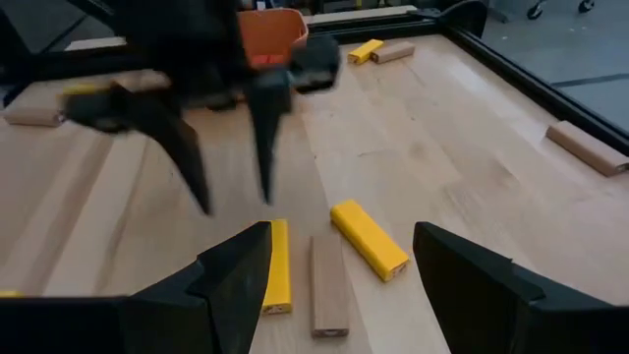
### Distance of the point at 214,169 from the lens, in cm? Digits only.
33.9

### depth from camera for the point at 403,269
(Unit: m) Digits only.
0.243

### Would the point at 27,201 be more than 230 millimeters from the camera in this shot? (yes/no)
yes

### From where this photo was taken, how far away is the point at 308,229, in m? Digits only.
0.275

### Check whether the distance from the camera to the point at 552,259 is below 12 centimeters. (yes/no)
no

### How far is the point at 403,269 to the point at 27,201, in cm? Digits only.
36.9

